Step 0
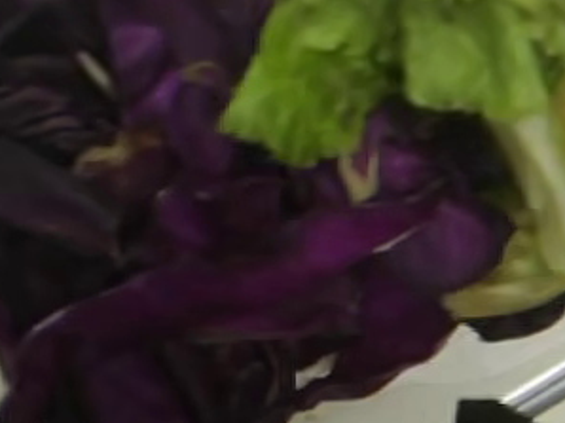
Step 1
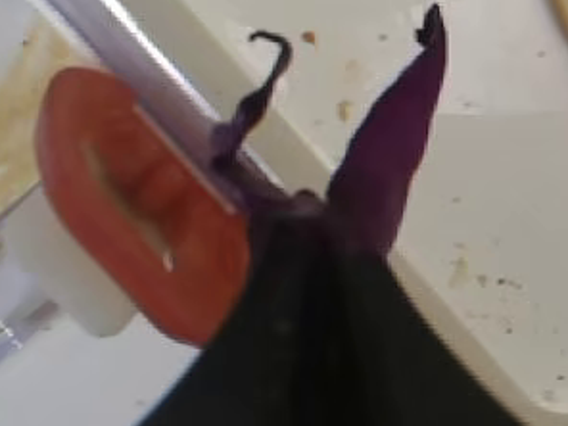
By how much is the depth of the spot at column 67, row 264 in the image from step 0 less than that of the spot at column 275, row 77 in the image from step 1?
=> 90 millimeters
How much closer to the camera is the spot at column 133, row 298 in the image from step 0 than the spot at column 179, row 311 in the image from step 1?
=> 73 millimeters
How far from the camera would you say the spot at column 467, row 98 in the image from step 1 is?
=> approximately 267 millimeters
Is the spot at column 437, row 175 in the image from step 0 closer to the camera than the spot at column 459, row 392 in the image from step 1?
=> no
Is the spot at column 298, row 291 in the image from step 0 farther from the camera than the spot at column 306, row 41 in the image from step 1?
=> no
